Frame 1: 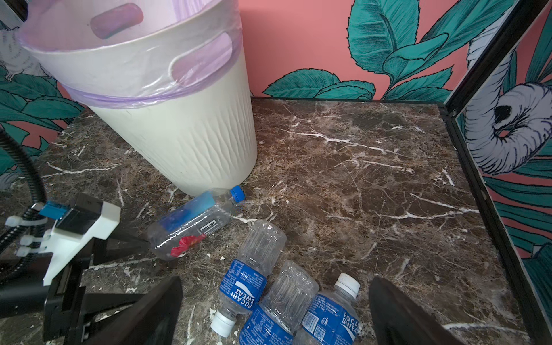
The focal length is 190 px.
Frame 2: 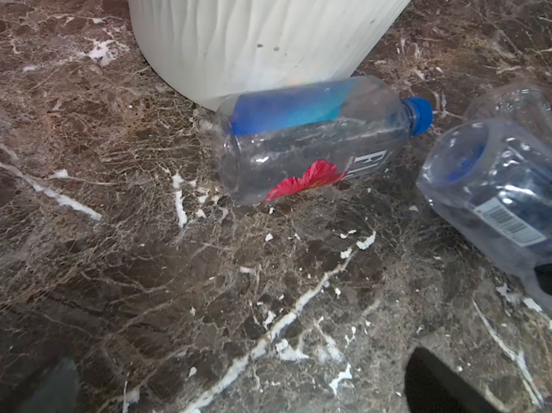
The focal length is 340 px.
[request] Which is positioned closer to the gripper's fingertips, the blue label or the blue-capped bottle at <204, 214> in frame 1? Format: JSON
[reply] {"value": "blue label"}
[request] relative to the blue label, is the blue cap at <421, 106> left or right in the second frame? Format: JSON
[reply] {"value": "right"}
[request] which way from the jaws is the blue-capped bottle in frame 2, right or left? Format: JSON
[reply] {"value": "right"}
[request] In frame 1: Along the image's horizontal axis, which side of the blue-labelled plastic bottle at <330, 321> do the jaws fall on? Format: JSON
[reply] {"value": "left"}
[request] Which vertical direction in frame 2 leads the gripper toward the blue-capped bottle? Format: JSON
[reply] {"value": "up"}
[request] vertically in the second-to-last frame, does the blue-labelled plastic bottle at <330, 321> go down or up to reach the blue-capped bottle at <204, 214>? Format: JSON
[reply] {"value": "up"}
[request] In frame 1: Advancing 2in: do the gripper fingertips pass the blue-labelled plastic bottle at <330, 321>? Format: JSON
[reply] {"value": false}
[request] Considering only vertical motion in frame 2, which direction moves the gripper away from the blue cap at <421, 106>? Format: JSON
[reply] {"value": "down"}
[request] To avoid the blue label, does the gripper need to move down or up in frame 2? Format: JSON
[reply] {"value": "down"}
